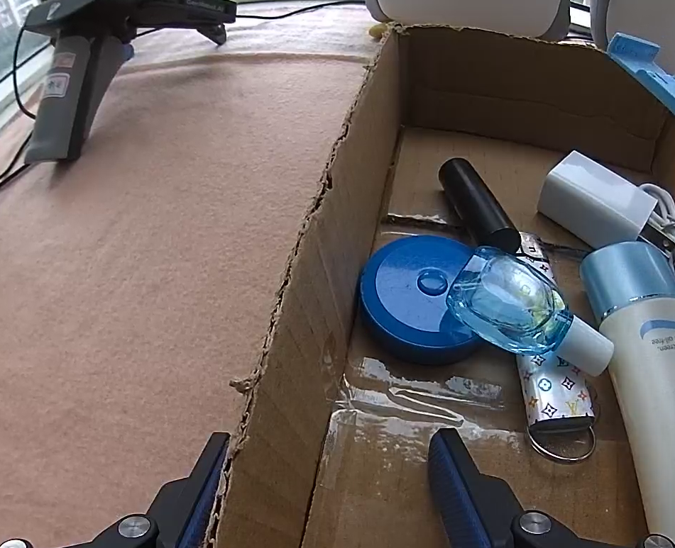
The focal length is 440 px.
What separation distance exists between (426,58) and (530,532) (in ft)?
0.68

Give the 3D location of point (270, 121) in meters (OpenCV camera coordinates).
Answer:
(-0.039, -0.091, 0.246)

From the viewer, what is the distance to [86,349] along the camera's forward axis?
0.16 m

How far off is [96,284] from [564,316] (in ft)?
0.62

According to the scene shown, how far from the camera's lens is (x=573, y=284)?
0.513ft

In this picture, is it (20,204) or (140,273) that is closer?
(140,273)

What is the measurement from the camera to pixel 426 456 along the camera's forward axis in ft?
0.39

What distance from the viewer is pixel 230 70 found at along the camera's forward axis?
304 mm

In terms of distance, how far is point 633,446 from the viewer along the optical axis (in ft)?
0.33

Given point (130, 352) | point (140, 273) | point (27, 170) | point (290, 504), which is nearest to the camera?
point (290, 504)

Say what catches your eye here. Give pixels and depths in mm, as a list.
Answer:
- cardboard box [272,354]: 80 mm

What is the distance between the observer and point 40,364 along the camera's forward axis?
0.502 ft

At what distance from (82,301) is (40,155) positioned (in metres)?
0.13

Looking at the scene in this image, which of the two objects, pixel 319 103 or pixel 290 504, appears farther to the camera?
pixel 319 103

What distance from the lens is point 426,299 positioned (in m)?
0.14

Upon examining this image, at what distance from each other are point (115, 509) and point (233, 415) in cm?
5.4

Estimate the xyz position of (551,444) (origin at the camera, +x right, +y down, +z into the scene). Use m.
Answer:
(0.067, 0.051, 0.116)

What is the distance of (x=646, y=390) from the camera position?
0.10 metres
